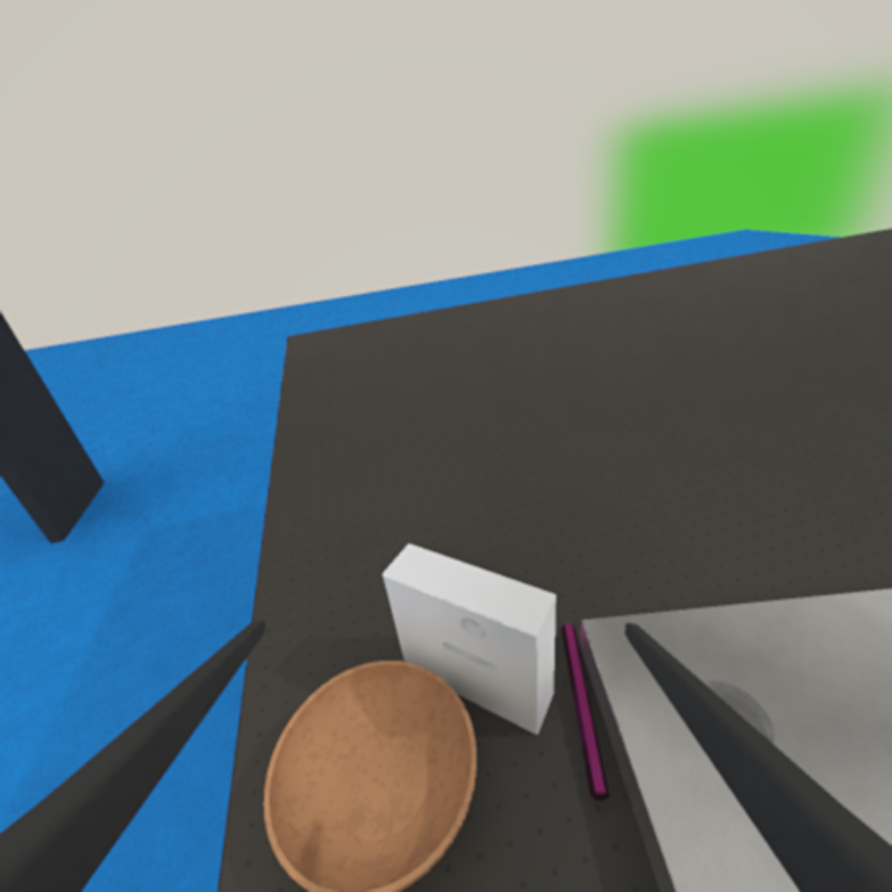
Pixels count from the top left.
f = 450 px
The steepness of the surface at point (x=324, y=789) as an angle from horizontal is 24 degrees.
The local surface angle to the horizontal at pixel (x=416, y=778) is 0 degrees.
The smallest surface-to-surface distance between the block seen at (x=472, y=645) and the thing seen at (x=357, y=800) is 0.6 cm.
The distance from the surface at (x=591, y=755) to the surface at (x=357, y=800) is 10.0 cm.
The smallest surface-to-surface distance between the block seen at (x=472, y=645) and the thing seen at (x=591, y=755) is 0.9 cm.
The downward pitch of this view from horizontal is 31 degrees.
